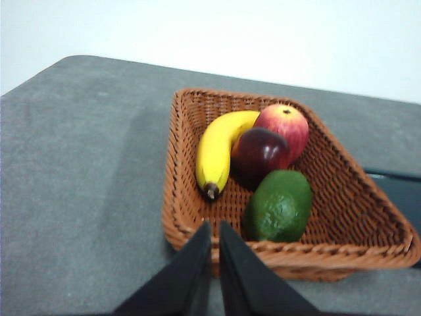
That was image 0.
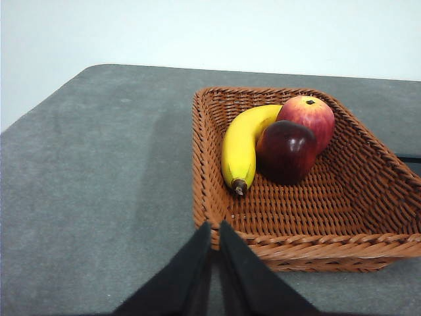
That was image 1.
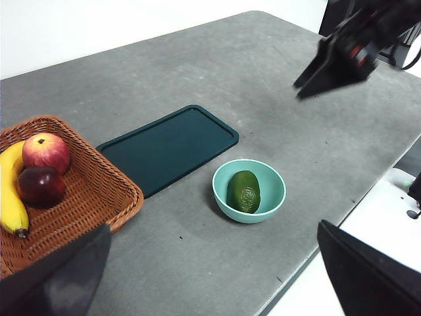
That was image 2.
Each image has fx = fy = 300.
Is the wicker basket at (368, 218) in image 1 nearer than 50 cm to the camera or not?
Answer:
Yes
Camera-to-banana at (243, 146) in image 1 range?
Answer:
Seen from the camera, the banana at (243, 146) in image 1 lies at a depth of 31.3 cm.
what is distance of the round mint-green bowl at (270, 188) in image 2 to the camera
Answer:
The camera is separated from the round mint-green bowl at (270, 188) in image 2 by 51.6 cm.
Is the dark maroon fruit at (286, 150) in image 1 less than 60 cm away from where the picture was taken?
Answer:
Yes
